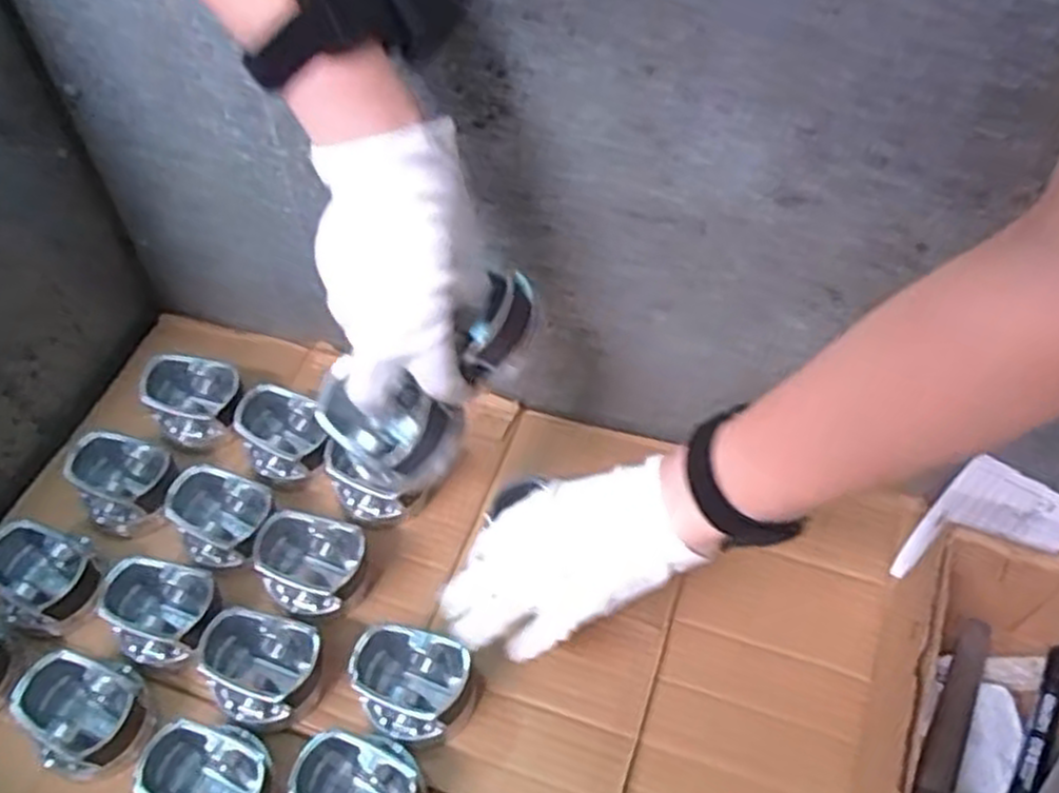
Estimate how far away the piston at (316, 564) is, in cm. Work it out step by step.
Edges: (252, 563), (366, 563)
True size ≈ 8.3 cm
Size in pixels = 366 - 252 = 114 px
Focal length ≈ 830 px
Depth = focal length · true size / size in pixels = 830 · 8.3 / 114 = 60.4 cm
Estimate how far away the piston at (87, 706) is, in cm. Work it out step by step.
Edges: (9, 712), (149, 712)
True size ≈ 9.1 cm
Size in pixels = 149 - 9 = 140 px
Depth = focal length · true size / size in pixels = 830 · 9.1 / 140 = 54.0 cm
